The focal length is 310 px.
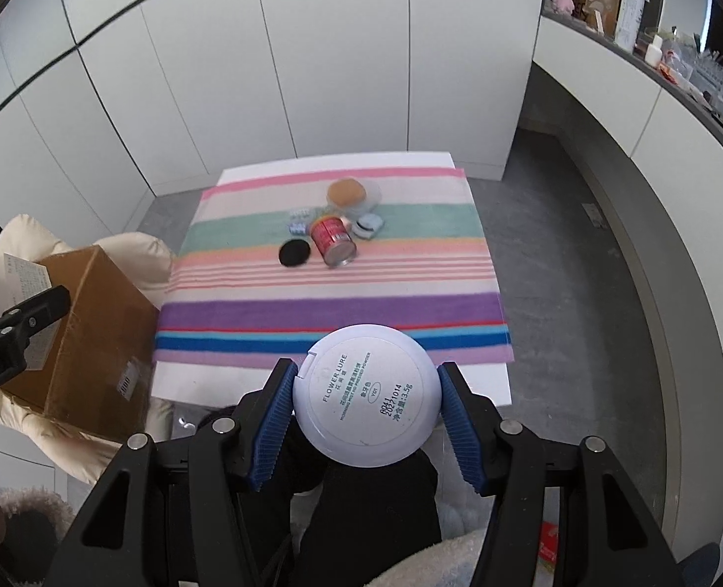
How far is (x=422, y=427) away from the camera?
0.329 ft

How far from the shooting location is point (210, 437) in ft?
0.22

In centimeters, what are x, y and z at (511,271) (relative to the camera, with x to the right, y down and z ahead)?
(52.9, -7.7, 98.4)

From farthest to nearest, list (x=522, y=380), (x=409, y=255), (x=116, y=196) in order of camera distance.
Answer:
(x=116, y=196) → (x=522, y=380) → (x=409, y=255)

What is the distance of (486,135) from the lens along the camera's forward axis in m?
1.02

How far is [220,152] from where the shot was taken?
115.7 centimetres

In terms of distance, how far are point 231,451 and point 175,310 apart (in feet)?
1.62

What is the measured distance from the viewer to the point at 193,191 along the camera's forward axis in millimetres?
1344

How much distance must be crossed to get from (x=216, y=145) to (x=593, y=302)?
1.66 m

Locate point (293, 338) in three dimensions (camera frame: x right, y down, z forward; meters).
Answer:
(-0.097, 0.064, 0.429)

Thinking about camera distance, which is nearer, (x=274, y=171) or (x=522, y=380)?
(x=274, y=171)

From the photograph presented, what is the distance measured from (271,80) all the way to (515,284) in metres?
1.13

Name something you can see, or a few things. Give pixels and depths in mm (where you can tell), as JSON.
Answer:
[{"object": "box", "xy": [85, 333]}, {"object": "round white powder compact", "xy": [367, 402], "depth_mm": 103}]

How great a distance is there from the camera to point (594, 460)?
52 millimetres

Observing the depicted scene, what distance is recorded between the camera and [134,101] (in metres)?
0.85

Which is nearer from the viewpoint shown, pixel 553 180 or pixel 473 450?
pixel 473 450

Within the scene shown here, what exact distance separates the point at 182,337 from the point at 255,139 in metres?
0.99

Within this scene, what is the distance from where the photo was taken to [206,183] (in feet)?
4.33
